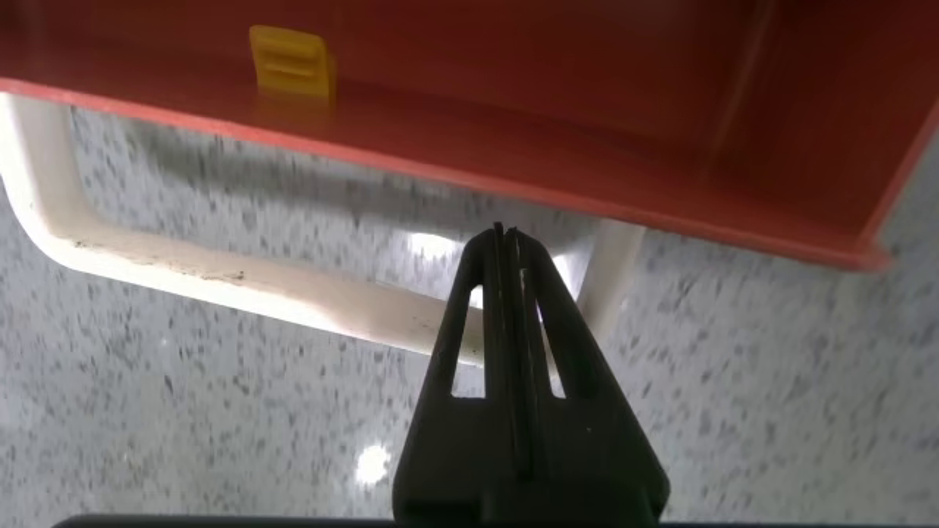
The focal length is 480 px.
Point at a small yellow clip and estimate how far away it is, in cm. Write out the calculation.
Position in the image: (291, 66)
Edge pixels: (253, 59), (333, 75)
Size in pixels = sqrt((333 - 253)^2 + (75 - 59)^2) = 82 px
Actual size ≈ 1.9 cm
Distance from the camera = focal length * actual size / size in pixels = 480 * 1.9 / 82 = 11.1 cm
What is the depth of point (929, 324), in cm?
13.6
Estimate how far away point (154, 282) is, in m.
0.120
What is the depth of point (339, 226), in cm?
15.3
